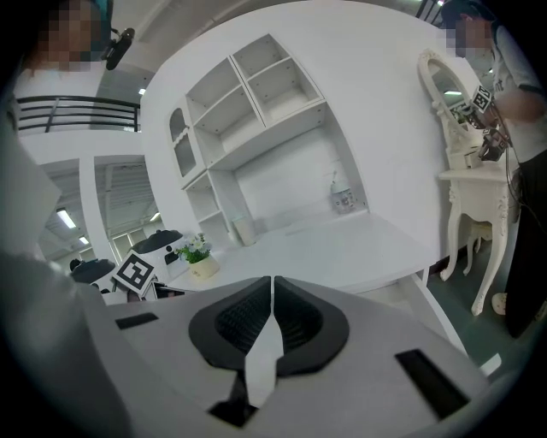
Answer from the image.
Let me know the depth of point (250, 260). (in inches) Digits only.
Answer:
19.9
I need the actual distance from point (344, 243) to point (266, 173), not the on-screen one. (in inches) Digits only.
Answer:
25.4
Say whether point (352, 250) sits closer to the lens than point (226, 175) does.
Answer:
yes
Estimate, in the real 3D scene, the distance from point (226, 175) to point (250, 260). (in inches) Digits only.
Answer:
23.2
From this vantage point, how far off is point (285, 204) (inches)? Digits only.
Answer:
32.7
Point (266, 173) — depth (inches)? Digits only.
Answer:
32.3
